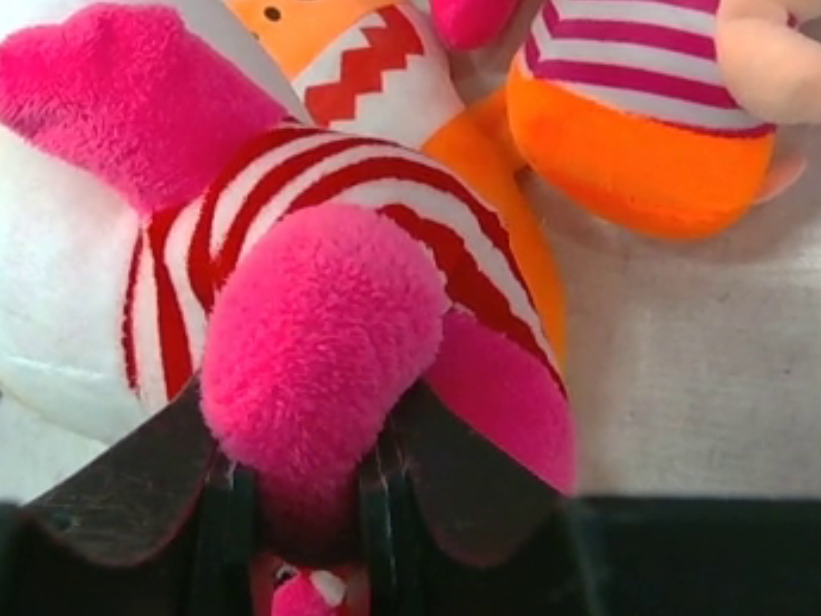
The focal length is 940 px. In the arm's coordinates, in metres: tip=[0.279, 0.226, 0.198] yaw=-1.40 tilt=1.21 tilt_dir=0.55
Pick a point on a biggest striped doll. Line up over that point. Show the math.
Biggest striped doll: pixel (132, 217)
Going straight down, the gripper lands at: (747, 371)
Gap right in the picture: about -0.021 m
Gap up in the picture: about 0.020 m
Picture right, in the arm's axes = (cos(yaw), sin(yaw)) = (cos(-1.40), sin(-1.40)) = (0.170, -0.985)
Picture up, in the arm's axes = (-sin(yaw), cos(yaw)) = (0.985, 0.170)
Move = gap right * picture right + gap up * picture up = -0.021 * (0.170, -0.985) + 0.020 * (0.985, 0.170) = (0.016, 0.024) m
Goal = tip + move = (0.279, 0.226) + (0.016, 0.024) = (0.295, 0.250) m
Distance to move = sqrt(0.016^2 + 0.024^2) = 0.029 m
Lined up before moving (within 0.02 m)? 0.029 >= 0.02, so no
